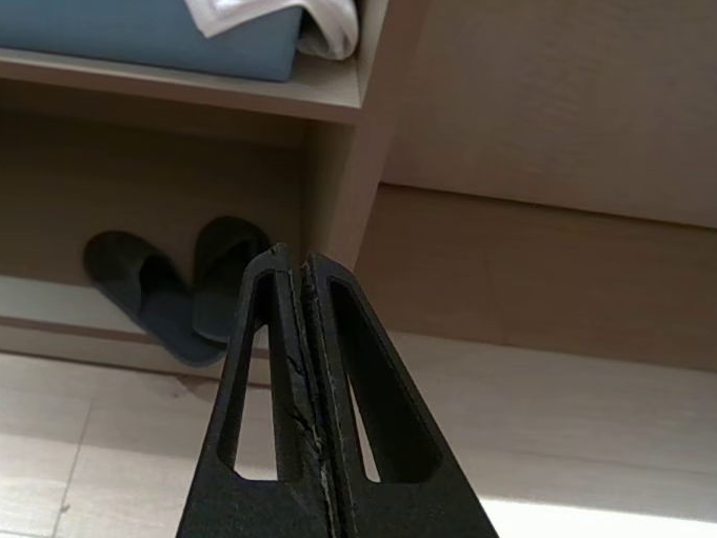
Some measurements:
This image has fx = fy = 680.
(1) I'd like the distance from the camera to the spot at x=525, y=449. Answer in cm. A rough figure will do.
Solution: 96 cm.
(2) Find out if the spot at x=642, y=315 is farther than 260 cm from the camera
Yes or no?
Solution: No.
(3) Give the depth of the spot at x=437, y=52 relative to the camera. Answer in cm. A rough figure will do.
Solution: 116 cm.
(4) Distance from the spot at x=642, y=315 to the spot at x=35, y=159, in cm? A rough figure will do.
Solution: 104 cm.
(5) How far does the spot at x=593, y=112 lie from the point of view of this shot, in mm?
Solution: 1263 mm.
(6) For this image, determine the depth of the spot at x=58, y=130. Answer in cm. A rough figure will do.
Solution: 112 cm.
